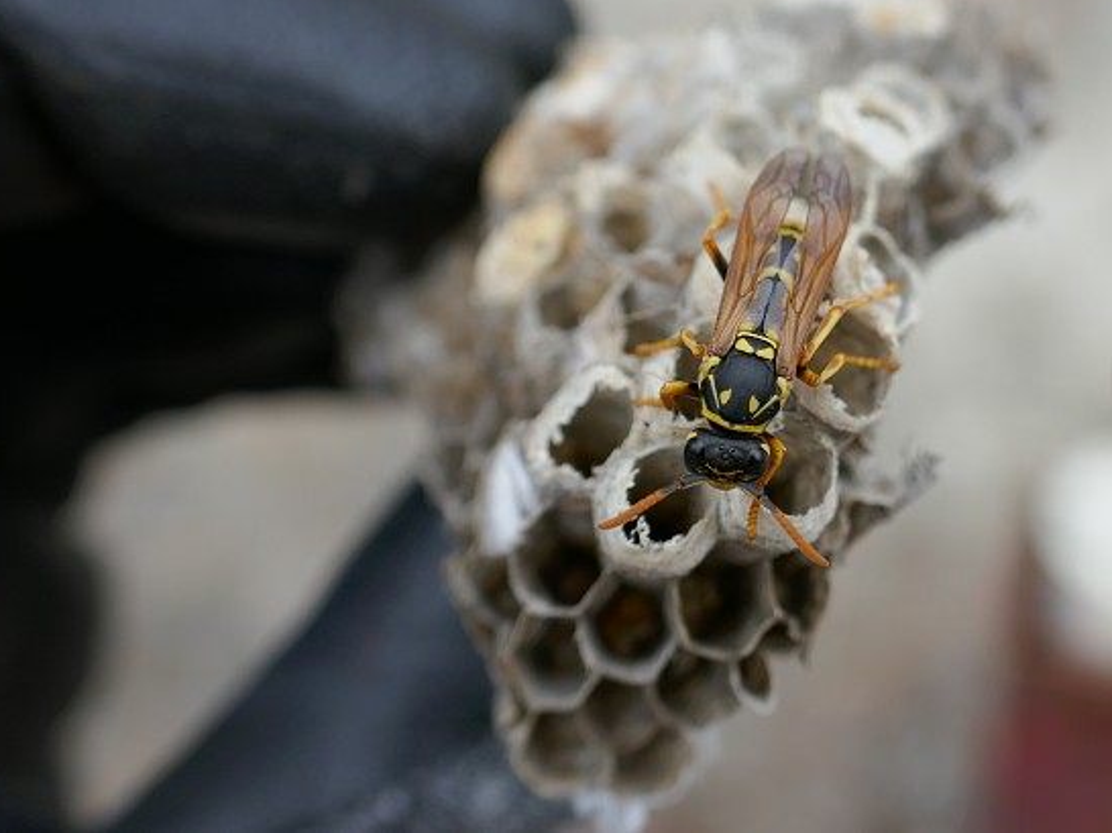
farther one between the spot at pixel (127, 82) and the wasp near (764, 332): the spot at pixel (127, 82)
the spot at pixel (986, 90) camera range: 4.9 inches
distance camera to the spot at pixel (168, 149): 5.2 inches
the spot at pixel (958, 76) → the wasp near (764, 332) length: 1.1 inches
